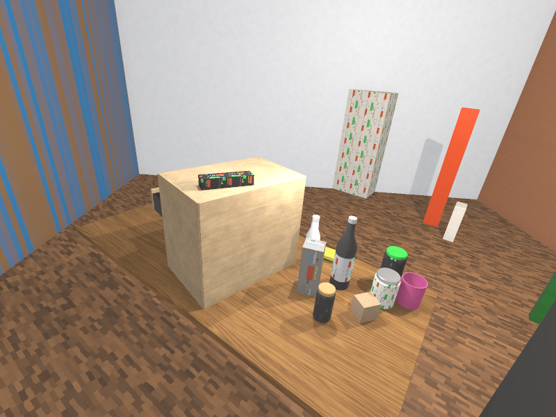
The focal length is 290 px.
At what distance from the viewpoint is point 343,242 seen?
1.047 m

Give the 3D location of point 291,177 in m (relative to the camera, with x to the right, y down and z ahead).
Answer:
(0.050, -0.114, 1.061)

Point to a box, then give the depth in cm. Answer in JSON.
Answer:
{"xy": [311, 266], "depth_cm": 102.6}

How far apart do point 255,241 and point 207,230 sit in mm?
217

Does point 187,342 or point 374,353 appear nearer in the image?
point 374,353

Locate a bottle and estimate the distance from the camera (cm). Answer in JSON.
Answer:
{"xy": [345, 257], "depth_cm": 105.5}

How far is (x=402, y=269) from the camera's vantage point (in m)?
1.124

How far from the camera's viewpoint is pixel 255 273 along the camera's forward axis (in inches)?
43.23

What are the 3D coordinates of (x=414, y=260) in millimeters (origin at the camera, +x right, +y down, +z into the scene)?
(1257, 477, 2643)

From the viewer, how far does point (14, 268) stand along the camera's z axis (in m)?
2.148

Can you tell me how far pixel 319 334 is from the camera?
0.925 meters

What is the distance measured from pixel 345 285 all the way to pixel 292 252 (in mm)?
252

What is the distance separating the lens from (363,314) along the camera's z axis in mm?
962

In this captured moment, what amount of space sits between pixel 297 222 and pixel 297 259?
0.706 ft

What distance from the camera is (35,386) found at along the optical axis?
1410 mm

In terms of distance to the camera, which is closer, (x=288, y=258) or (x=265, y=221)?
(x=265, y=221)

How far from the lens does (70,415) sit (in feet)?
4.301

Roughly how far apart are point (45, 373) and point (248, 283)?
4.180 feet

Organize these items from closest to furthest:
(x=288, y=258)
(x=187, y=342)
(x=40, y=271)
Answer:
(x=288, y=258) < (x=187, y=342) < (x=40, y=271)
